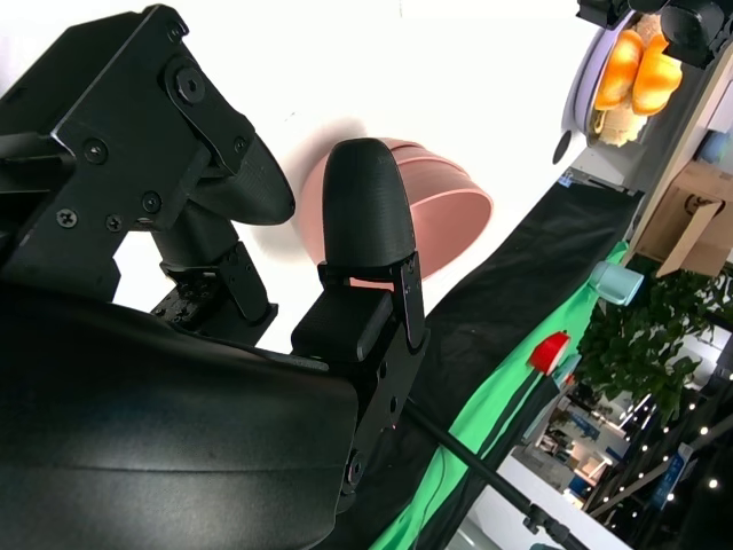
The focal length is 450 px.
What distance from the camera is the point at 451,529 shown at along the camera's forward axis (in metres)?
1.142

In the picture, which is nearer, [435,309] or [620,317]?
[435,309]

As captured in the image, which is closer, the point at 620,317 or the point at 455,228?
the point at 455,228

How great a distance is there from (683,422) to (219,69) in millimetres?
7421

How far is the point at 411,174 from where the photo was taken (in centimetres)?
28.9

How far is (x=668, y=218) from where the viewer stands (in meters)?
1.841

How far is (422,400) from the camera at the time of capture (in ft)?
2.874

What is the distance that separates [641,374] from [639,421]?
3988 mm

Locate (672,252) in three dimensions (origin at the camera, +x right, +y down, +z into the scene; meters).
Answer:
(1.210, -0.100, 1.785)

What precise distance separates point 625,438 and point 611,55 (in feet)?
24.668

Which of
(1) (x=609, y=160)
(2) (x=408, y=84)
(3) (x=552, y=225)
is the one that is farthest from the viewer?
(1) (x=609, y=160)

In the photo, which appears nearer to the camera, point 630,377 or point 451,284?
point 451,284

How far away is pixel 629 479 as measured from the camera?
21.683 feet

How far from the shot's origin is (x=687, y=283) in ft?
11.510

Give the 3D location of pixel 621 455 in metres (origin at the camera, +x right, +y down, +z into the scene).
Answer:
(3.728, 2.635, 6.626)

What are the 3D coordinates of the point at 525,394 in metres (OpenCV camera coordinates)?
(0.371, 0.280, 1.076)

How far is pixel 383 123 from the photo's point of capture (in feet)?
1.205

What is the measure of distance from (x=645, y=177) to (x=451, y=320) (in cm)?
143.9

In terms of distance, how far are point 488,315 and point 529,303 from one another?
0.086 metres

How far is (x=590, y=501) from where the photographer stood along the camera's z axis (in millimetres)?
6748

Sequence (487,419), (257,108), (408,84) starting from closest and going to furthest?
(257,108), (408,84), (487,419)

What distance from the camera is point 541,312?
0.898 meters

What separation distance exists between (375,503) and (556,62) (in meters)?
0.743
